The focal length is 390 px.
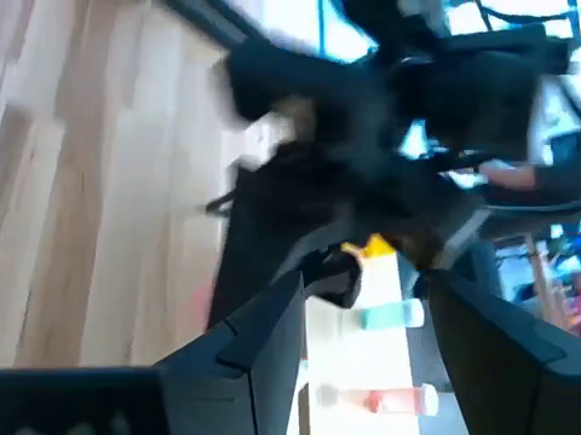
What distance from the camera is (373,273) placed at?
17.96 inches

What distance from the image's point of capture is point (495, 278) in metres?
2.79

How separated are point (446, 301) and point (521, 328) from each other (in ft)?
0.08

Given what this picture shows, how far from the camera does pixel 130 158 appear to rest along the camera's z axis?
43.0 centimetres

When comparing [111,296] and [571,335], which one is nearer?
[571,335]

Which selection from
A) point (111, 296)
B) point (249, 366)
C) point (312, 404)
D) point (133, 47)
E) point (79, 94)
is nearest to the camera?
point (249, 366)

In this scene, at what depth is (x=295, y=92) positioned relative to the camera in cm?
15.7

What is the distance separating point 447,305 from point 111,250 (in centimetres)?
36.3

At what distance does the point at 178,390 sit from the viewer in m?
0.04

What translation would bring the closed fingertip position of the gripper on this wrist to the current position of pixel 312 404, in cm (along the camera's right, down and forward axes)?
(-0.4, 13.6, 21.6)

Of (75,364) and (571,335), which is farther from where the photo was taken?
(75,364)

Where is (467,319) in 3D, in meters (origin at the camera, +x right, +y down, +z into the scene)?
(0.037, 0.021, 0.078)

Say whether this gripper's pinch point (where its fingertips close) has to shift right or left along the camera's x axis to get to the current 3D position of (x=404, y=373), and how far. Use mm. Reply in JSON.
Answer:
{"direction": "right", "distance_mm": 113}

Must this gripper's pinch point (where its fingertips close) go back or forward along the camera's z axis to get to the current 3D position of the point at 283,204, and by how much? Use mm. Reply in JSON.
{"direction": "forward", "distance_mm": 68}

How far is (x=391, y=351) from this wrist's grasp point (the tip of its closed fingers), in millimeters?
373

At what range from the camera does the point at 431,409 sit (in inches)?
13.68

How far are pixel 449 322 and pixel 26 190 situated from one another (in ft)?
1.21

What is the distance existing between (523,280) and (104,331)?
3.55 metres

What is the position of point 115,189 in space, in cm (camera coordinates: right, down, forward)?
(-17.0, -2.8, 40.8)

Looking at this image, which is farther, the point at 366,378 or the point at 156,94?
the point at 156,94

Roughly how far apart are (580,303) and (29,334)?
395.6 cm

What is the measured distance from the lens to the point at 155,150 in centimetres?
45.6

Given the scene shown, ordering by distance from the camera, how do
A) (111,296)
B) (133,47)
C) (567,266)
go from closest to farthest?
(111,296) → (133,47) → (567,266)

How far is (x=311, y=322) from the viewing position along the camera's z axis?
1.147ft

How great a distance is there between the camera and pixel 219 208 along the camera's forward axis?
19.76 inches

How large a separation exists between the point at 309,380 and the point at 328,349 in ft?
0.13

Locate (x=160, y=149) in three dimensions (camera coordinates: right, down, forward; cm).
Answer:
(-14.5, -7.7, 46.3)
